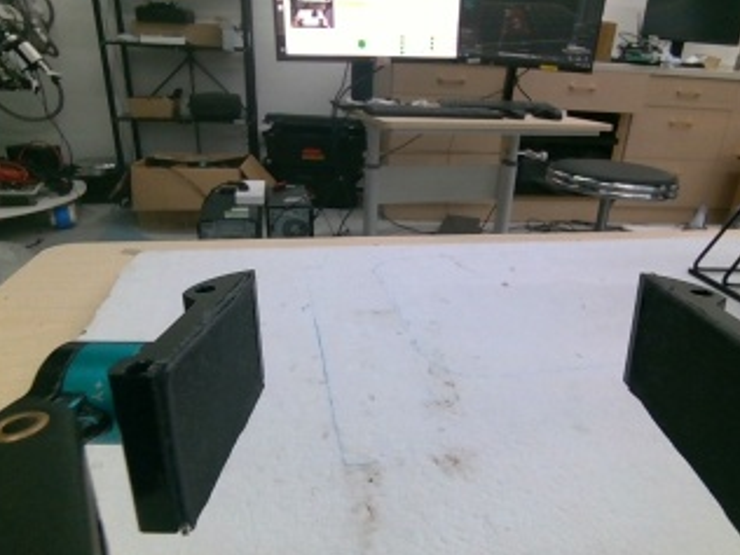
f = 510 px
Prompt: Estimate depth: point (677, 211). Use meters. Roughly is fine.
Response: 2.8

Prompt: Is point (706, 343) nearer the camera than point (242, 202), or is it the reverse?
Response: point (706, 343)

Prompt: What's the camera depth reading for point (78, 183) in meters? Roughly is fine.
Response: 2.7

